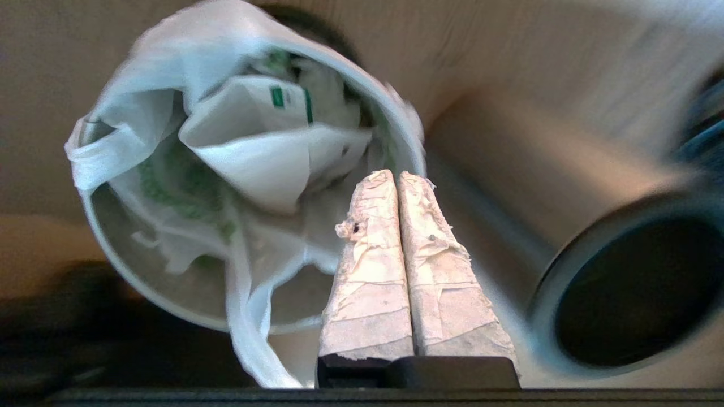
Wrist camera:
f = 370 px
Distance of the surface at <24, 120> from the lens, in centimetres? Approx. 44.3cm.
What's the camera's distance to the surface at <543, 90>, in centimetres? Approx. 53.9cm.
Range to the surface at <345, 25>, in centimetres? Approx. 45.4cm.
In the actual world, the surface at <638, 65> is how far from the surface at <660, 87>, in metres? Approx. 0.064m.
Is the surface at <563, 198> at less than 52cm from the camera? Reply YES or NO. YES.
